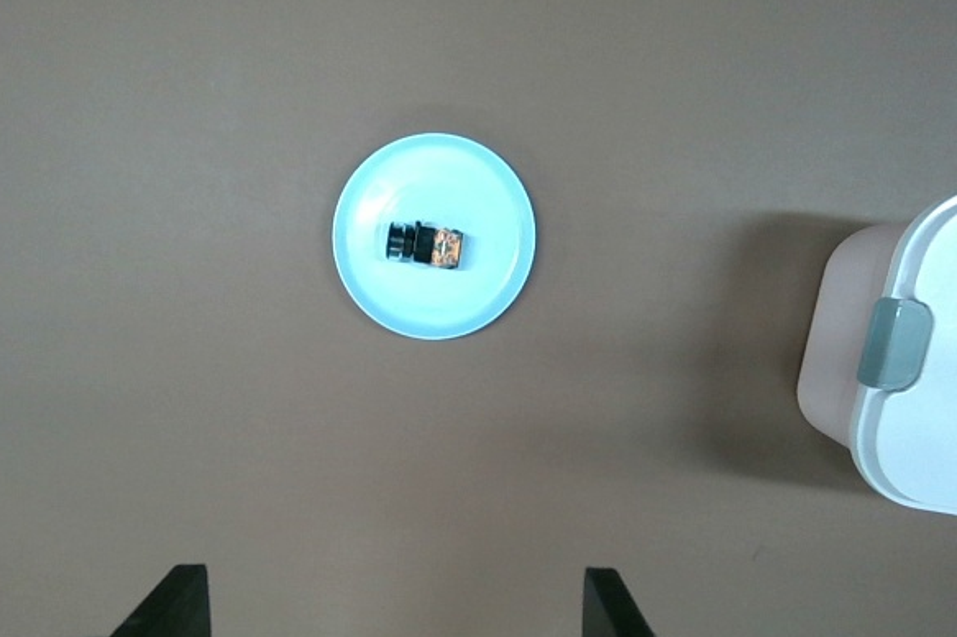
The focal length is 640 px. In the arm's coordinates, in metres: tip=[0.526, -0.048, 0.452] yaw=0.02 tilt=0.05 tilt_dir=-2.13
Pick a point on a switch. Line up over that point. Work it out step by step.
Switch: at (427, 247)
Where the gripper would land: (439, 364)
Error right in the picture: about -0.008 m
Error up in the picture: about 0.110 m
Picture right, in the arm's axes = (cos(yaw), sin(yaw)) = (cos(0.02), sin(0.02)) = (1.000, 0.020)
Picture up, in the arm's axes = (-sin(yaw), cos(yaw)) = (-0.020, 1.000)
Move = error right * picture right + error up * picture up = -0.008 * (1.000, 0.020) + 0.110 * (-0.020, 1.000) = (-0.010, 0.110) m
Goal = tip + move = (0.526, -0.048) + (-0.010, 0.110) = (0.516, 0.062) m
Length of the move = sqrt((-0.010)^2 + 0.110^2) = 0.110 m
Lined up to begin with (within 0.02 m)? 0.110 >= 0.02, so no
